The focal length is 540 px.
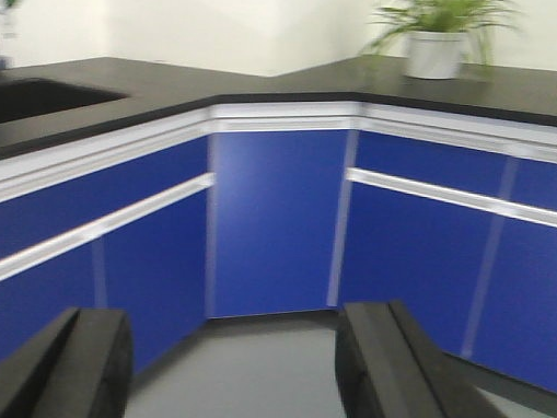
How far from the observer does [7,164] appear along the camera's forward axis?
879mm

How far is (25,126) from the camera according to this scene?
971 mm

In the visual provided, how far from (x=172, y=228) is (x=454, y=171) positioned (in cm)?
71.9

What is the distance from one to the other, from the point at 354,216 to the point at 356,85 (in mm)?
368

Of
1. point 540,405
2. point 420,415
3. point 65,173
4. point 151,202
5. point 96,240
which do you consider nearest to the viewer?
point 420,415

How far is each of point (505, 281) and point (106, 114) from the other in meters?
1.039

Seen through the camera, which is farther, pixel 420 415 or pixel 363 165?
pixel 363 165

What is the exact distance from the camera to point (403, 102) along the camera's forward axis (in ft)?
4.576

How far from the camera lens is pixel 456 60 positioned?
1.629 metres

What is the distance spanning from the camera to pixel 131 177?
1164mm

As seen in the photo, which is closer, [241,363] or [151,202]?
[151,202]

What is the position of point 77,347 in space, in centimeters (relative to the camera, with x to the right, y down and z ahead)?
(-3.9, 2.7, 10.4)

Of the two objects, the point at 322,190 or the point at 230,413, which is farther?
the point at 322,190

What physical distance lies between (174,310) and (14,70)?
82.7 cm

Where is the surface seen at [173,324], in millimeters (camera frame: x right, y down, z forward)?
(-282, 310, 1433)

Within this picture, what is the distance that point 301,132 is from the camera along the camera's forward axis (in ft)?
4.778

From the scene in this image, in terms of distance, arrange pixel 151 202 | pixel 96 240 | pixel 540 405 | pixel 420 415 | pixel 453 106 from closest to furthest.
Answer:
pixel 420 415
pixel 96 240
pixel 151 202
pixel 453 106
pixel 540 405

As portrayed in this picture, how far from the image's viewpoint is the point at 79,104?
4.493 ft

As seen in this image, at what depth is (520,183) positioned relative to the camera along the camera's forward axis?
131.9cm

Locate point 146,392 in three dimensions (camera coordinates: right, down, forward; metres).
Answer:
(-0.345, 0.478, 1.396)

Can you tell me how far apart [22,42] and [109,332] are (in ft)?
5.548

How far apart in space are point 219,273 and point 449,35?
0.940 meters

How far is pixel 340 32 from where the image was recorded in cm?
192.0
